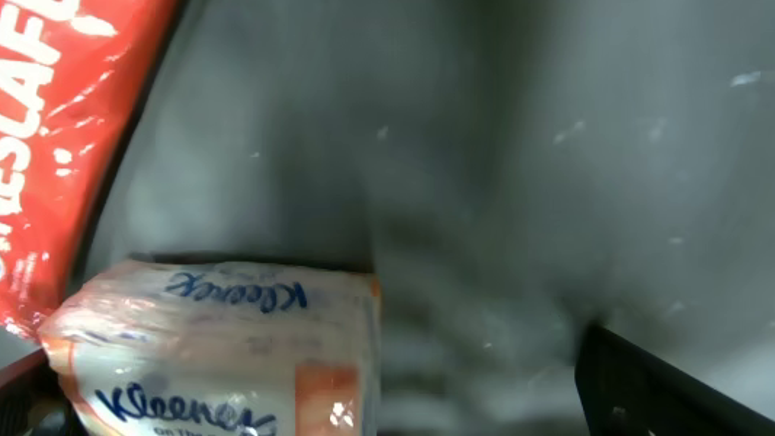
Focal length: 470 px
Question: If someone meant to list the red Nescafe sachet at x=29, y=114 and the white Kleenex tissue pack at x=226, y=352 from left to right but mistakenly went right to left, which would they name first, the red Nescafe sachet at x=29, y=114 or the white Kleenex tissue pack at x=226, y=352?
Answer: the white Kleenex tissue pack

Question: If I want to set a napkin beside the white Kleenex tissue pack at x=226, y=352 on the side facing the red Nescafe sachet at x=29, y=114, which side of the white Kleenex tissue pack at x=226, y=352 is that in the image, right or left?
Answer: left

